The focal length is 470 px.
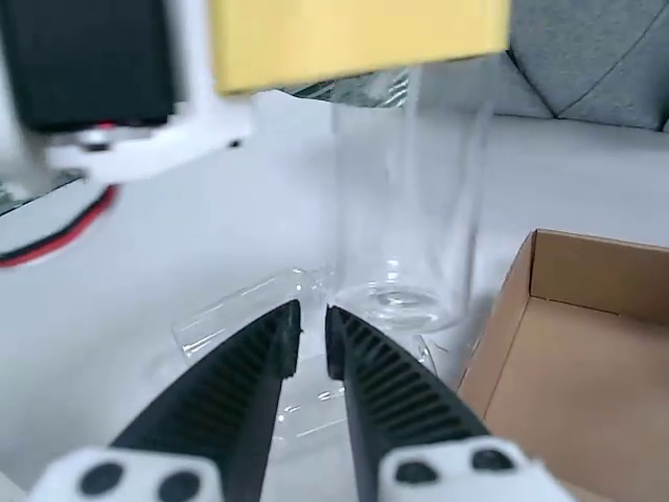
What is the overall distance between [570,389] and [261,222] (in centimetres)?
30.1

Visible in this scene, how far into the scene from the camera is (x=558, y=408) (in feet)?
0.790

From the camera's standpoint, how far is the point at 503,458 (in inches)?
3.05

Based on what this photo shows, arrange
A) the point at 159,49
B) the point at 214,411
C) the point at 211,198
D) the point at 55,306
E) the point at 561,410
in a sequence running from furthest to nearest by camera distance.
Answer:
the point at 211,198, the point at 55,306, the point at 561,410, the point at 214,411, the point at 159,49

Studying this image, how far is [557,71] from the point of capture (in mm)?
390

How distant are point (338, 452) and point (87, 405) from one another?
171mm

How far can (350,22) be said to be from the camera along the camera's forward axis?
2.93 inches

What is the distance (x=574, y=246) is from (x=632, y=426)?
0.307ft

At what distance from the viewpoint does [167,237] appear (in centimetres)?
45.8

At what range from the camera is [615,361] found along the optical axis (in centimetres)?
25.7

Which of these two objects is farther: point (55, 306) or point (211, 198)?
point (211, 198)

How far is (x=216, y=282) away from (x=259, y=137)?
0.303m

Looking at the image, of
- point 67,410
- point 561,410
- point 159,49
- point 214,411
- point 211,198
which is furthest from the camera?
point 211,198

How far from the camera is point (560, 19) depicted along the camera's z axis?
1.113 feet

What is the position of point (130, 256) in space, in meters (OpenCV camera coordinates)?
(-0.199, 0.005, 0.443)

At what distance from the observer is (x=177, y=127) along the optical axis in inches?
2.90

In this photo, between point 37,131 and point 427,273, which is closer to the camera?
point 37,131

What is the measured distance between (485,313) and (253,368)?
228 millimetres

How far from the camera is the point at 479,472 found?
0.074 meters

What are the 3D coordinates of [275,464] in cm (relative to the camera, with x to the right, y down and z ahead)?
(-3.6, 11.2, 24.9)

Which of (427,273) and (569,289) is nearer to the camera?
(569,289)

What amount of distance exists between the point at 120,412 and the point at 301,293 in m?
0.141

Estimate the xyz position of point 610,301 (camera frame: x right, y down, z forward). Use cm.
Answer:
(15.2, 2.9, 26.8)
